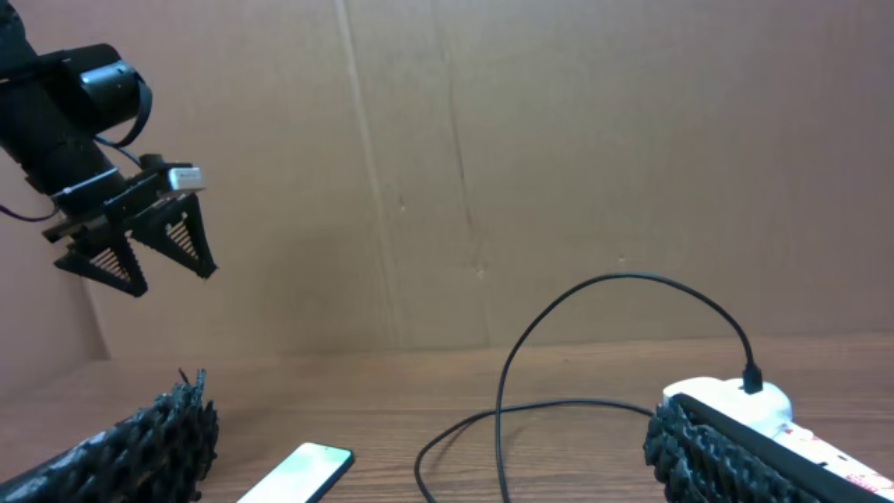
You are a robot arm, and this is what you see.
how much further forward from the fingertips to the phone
roughly 236 mm

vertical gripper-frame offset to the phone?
down by 320 mm

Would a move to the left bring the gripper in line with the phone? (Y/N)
Y

